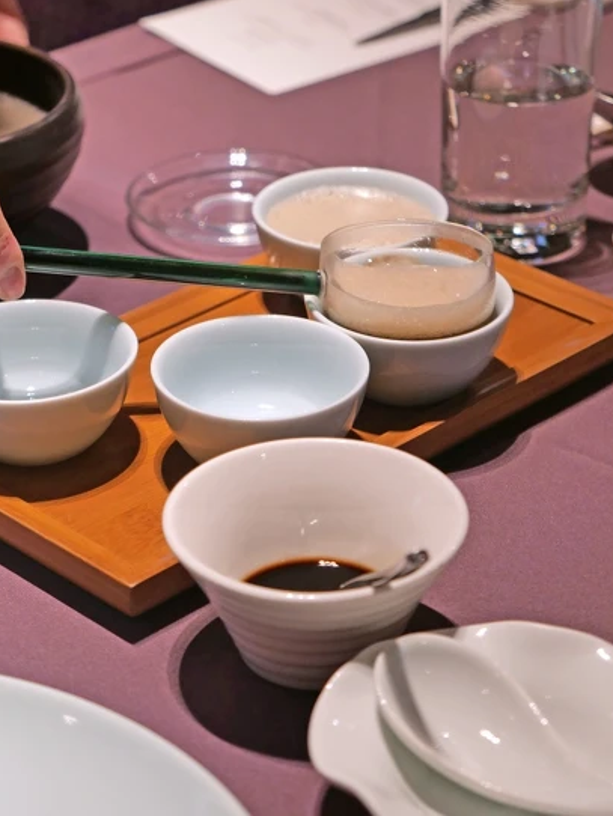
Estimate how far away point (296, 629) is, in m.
0.857
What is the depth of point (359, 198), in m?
1.073
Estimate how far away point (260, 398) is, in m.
0.954
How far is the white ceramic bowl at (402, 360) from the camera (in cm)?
102.2
